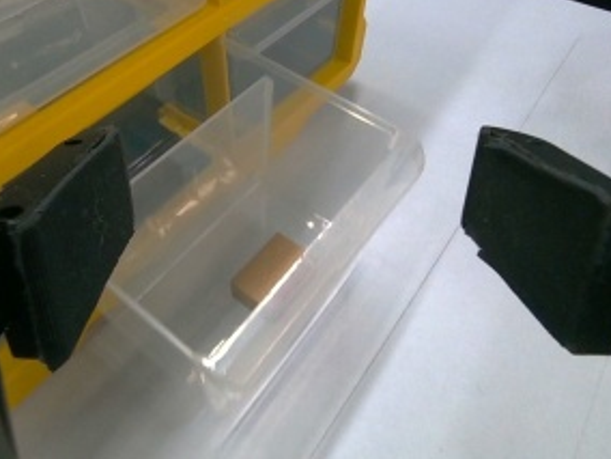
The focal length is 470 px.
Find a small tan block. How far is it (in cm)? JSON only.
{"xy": [270, 270], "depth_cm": 24.6}
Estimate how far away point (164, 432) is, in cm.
20.9
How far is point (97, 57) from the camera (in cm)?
17.4
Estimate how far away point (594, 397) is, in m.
0.219
